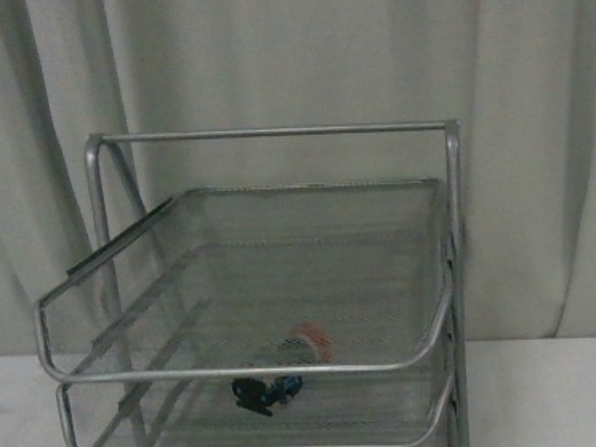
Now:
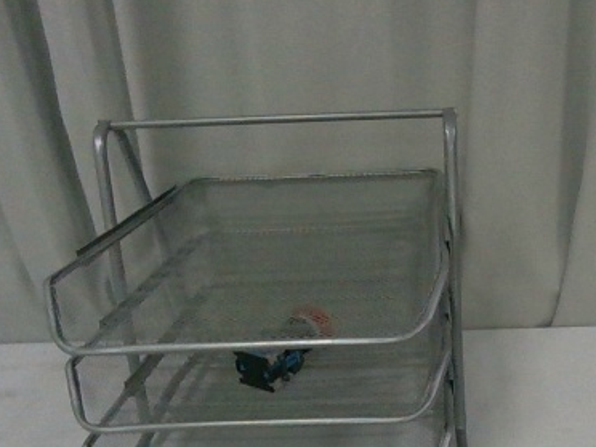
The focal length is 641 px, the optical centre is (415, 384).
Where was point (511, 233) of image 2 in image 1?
[515, 243]
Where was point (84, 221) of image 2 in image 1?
[77, 231]
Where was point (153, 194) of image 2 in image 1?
[147, 207]
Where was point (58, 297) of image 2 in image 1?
[48, 320]
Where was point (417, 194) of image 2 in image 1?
[418, 205]
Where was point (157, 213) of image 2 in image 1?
[152, 227]
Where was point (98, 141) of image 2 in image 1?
[90, 155]
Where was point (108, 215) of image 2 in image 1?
[100, 230]
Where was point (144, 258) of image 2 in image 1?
[139, 274]
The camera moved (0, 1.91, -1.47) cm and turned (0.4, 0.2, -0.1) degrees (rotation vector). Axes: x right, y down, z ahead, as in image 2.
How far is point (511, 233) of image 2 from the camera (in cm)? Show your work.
Same point in image 1: (515, 243)
Lens distortion: small
With the camera's turn undone = (515, 243) rotated by (-0.4, -0.2, 0.1) degrees = (513, 248)
Parallax in y = 248 - 233 = 15 px
Pixels from centre = 248 - 384 = -136 px
Depth = (focal length * move down - pixels from centre * move ahead) / parallax = (641 * 1.91 - (-136) * (-1.47)) / 15 = (1224.31 - 199.92) / 15 = 1024.39 / 15 = 68.3 cm
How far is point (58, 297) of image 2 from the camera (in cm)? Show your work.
Same point in image 1: (48, 320)
Lens distortion: small
With the camera's turn undone = (48, 320) rotated by (-0.4, -0.2, 0.1) degrees = (45, 324)
Parallax in y = 324 - 297 = 27 px
Pixels from centre = 324 - 384 = -60 px
Depth = (focal length * move down - pixels from centre * move ahead) / parallax = (641 * 1.91 - (-60) * (-1.47)) / 27 = (1224.31 - 88.2) / 27 = 1136.11 / 27 = 42.1 cm
